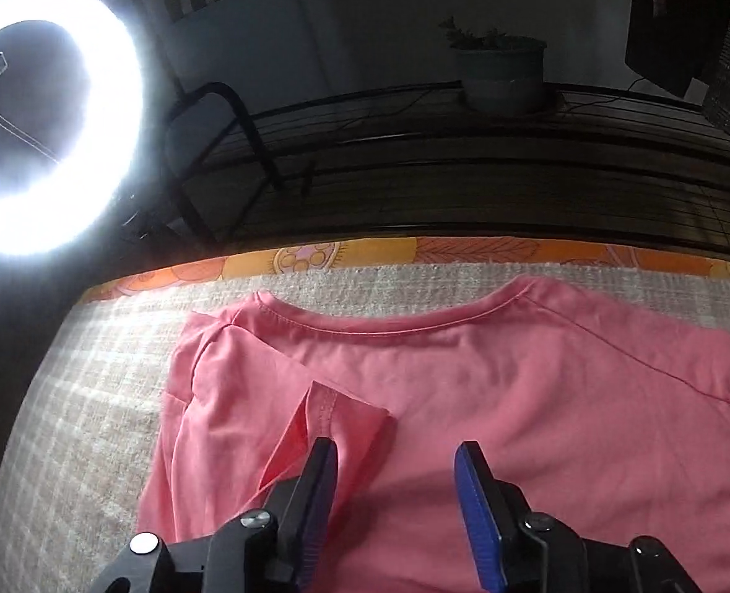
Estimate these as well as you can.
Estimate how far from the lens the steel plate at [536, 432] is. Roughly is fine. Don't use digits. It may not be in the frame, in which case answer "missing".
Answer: missing
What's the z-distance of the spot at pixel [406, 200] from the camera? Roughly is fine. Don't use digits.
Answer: seventy-eight centimetres
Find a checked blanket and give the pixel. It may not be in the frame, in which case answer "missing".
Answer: [78, 390]
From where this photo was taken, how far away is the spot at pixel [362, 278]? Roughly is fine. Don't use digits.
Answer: twenty-three centimetres
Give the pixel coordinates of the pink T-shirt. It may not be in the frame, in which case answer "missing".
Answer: [512, 415]
